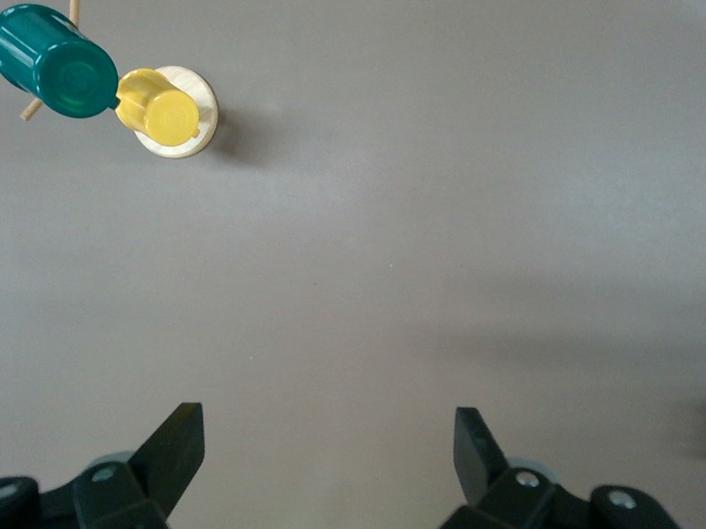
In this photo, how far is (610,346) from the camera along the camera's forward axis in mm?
610

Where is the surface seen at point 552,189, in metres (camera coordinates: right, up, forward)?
(0.273, 0.112, 0.594)

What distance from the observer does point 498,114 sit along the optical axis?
1.934 feet

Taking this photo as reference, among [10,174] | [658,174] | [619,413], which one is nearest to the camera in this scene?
[658,174]

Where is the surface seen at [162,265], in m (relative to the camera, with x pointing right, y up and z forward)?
(-0.301, 0.007, 0.662)

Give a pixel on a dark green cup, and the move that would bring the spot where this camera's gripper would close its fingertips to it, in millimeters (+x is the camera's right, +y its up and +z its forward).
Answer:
(55, 62), offset (-267, 253, 226)

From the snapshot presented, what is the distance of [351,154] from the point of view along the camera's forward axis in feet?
2.020

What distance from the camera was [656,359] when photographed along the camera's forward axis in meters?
0.605

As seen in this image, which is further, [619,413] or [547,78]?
[619,413]

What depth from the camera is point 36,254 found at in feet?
2.230

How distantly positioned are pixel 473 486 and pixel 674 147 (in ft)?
2.089

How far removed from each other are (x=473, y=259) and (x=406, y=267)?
0.097 metres

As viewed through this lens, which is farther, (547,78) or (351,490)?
(351,490)

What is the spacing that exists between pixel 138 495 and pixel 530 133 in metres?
0.619

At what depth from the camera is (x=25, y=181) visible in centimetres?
66.8

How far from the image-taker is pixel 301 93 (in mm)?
612

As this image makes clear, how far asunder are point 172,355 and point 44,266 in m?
0.253

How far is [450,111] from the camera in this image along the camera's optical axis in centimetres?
59.5
